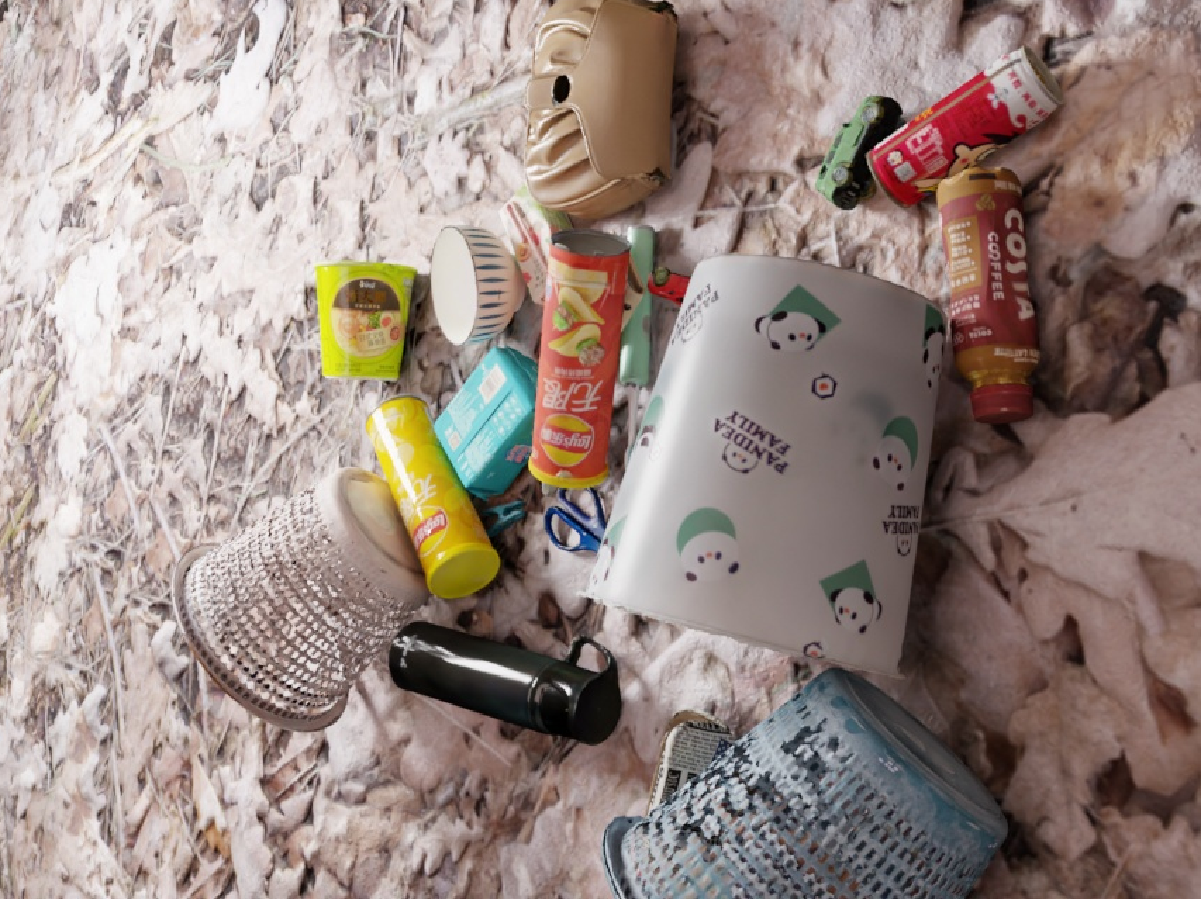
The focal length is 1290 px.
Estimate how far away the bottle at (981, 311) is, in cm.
89.7
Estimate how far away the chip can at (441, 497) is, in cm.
125.9
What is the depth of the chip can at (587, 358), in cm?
110.7
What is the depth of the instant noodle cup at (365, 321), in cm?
137.2
